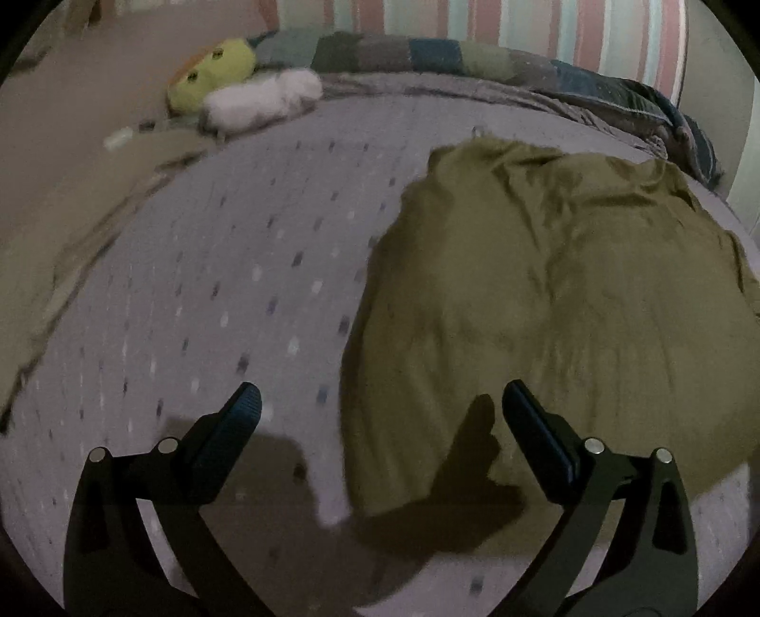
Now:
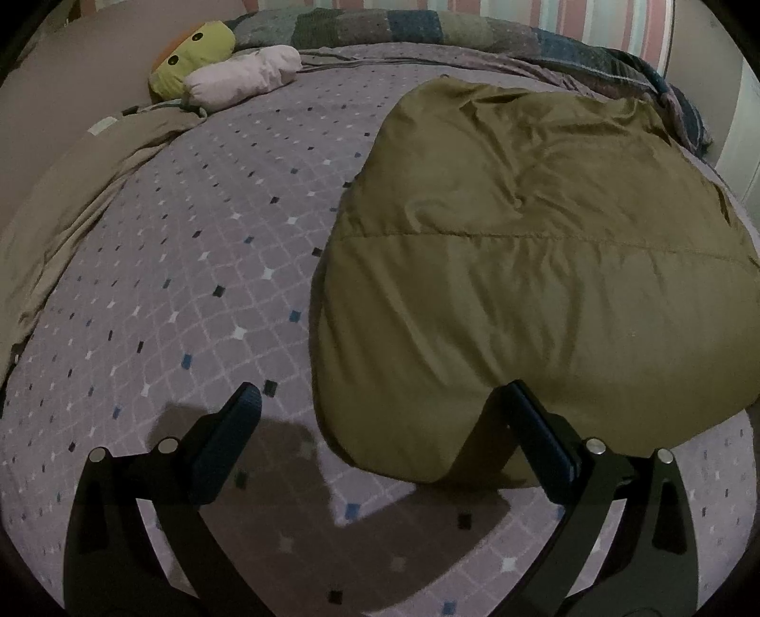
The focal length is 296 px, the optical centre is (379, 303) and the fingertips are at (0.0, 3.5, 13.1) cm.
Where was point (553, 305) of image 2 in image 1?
[576, 409]
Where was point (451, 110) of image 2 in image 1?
[484, 178]
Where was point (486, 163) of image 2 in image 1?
[517, 246]
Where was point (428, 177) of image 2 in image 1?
[461, 265]
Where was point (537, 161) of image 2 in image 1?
[567, 242]
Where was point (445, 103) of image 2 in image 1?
[477, 167]
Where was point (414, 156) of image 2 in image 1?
[449, 238]
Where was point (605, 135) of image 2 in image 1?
[633, 206]
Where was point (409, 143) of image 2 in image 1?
[445, 222]
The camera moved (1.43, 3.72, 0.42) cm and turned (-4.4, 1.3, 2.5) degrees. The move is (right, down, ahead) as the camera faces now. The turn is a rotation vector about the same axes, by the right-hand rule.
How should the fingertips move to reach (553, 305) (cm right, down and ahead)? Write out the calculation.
Match in image 1: (576, 409)
Lens distortion: too large to triangulate
Estimated depth ≈ 10.9 cm
Right of the camera ≈ 7.3 cm
Down from the camera ≈ 0.1 cm
Offset = (right, down, depth) - fingertips = (7.3, 0.1, 10.9) - (0.0, 3.5, 13.1) = (7.3, -3.4, -2.2) cm
If I closed now, would that point be between the fingertips? no
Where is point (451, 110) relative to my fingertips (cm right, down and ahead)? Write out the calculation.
Match in image 1: (484, 178)
Lens distortion: too large to triangulate
Estimated depth ≈ 19.8 cm
Right of the camera ≈ 5.8 cm
Down from the camera ≈ -15.7 cm
Offset = (right, down, depth) - fingertips = (5.8, -15.7, 19.8) - (0.0, 3.5, 13.1) = (5.8, -19.2, 6.7) cm
If I closed now, would that point be between the fingertips? no
